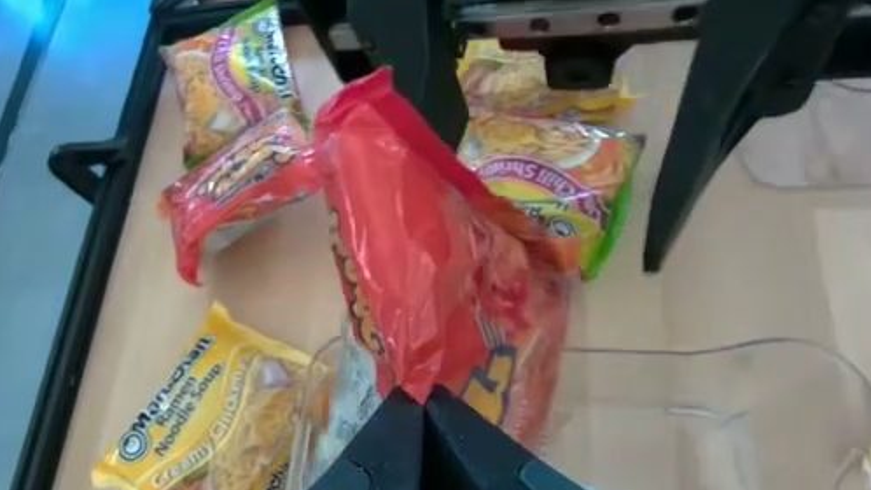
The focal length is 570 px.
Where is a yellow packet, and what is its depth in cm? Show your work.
Location: (195, 464)
Endpoints: (157, 394), (286, 469)
Span in pixels = √((286 - 157)² + (469 - 394)²) = 149 px
Actual span ≈ 10.3 cm
Depth = focal length · actual span / span in pixels = 570 · 10.3 / 149 = 39.4 cm
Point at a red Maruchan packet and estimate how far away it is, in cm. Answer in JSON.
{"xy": [455, 272], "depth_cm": 10.9}
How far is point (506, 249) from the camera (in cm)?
12.9
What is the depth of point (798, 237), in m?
0.363
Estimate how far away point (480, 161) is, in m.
0.385
